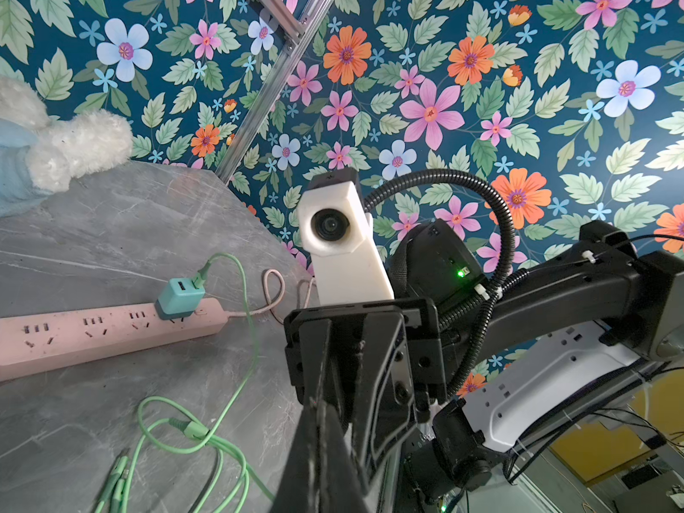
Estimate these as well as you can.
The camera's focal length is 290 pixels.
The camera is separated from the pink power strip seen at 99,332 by 271 millimetres.
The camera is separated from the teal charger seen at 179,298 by 318 millimetres.
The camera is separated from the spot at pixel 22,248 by 301 millimetres.
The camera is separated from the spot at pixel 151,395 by 293 millimetres.
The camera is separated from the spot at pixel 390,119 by 703 millimetres.
